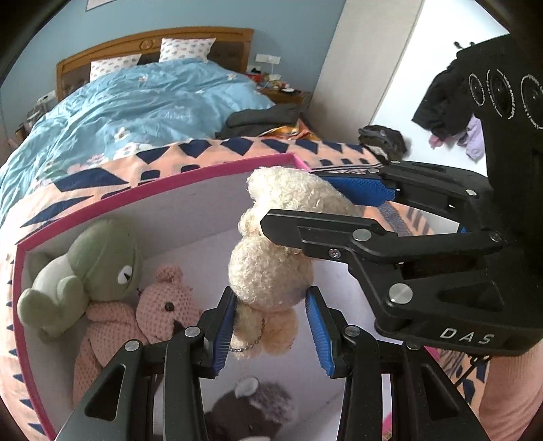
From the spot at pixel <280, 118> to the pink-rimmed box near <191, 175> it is 550 millimeters.
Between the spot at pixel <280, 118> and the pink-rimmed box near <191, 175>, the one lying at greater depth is the spot at pixel <280, 118>.
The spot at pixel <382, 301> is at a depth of 50 millimeters.
